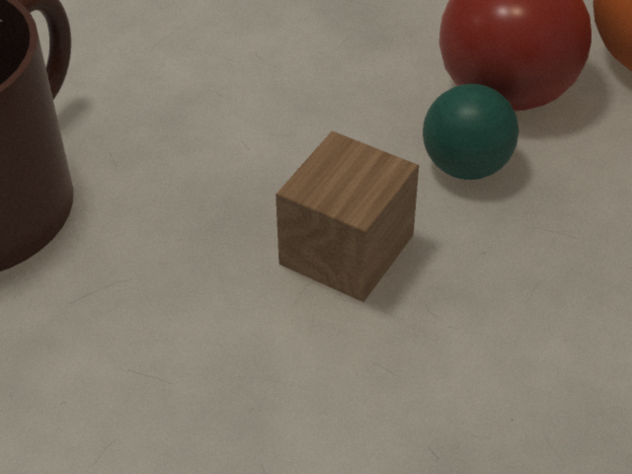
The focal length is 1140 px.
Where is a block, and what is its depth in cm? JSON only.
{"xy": [347, 214], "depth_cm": 44.7}
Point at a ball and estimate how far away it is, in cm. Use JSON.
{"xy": [470, 131], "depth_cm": 49.1}
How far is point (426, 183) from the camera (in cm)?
52.0
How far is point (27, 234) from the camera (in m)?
0.482
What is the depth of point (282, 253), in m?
0.480
